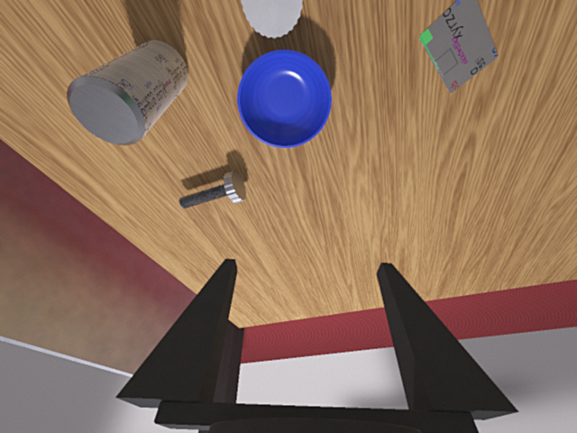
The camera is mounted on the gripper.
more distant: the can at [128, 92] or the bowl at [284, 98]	The bowl.
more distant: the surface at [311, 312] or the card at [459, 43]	The surface at [311, 312].
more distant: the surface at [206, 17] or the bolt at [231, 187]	The bolt at [231, 187].
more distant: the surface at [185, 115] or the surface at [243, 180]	The surface at [243, 180].
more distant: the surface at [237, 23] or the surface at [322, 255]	The surface at [322, 255].
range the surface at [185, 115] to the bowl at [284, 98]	0.133 m.
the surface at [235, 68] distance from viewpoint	0.279 m.
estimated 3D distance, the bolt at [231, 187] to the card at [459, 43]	0.321 m.
